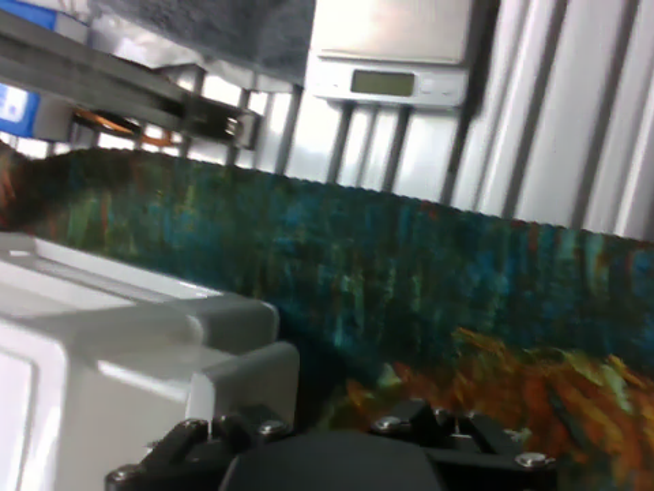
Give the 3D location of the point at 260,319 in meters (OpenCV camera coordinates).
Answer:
(-0.043, 0.049, 0.406)

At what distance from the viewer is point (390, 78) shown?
388 mm

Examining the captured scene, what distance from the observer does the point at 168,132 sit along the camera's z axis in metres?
0.458

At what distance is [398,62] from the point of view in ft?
1.258

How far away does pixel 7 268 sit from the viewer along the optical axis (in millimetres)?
375

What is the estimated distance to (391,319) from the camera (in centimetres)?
40.1

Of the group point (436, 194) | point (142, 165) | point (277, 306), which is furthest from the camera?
point (142, 165)

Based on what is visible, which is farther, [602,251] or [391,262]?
[391,262]

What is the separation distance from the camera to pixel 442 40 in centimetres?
37.3

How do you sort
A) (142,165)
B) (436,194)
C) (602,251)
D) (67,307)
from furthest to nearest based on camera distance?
1. (142,165)
2. (436,194)
3. (602,251)
4. (67,307)

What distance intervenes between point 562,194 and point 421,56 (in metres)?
0.120

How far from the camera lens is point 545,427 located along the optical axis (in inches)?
14.46

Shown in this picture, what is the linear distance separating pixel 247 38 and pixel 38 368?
26.9cm

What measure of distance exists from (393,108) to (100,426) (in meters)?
0.262

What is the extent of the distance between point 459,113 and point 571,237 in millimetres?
104

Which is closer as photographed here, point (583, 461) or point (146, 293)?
point (583, 461)

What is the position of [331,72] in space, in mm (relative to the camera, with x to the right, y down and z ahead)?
(3, -112, 399)

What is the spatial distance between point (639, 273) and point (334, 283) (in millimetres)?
186

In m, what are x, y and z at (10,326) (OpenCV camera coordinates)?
(-0.127, 0.033, 0.253)

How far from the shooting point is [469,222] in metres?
0.385

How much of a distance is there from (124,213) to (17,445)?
0.248m

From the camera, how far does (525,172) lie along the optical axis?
14.87 inches

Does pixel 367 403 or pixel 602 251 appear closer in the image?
pixel 602 251
